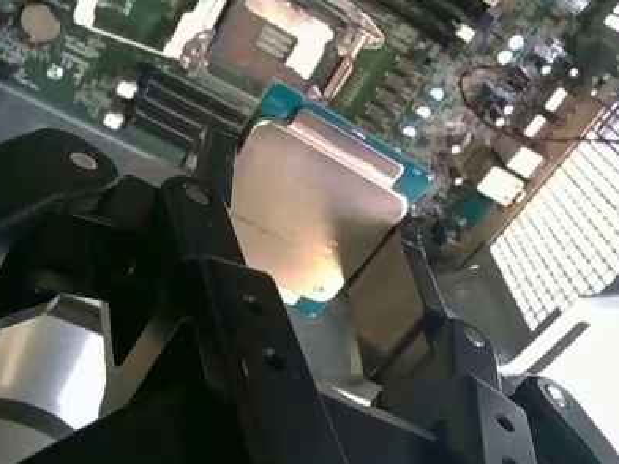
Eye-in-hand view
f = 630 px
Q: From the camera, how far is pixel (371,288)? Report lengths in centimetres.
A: 14.9
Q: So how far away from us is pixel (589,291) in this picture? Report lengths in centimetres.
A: 28.1
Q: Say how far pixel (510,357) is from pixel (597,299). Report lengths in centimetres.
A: 4.9
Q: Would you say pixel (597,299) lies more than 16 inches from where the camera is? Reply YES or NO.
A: NO
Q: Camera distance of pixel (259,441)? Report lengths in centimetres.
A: 6.6
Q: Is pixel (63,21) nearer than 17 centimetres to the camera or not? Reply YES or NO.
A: NO
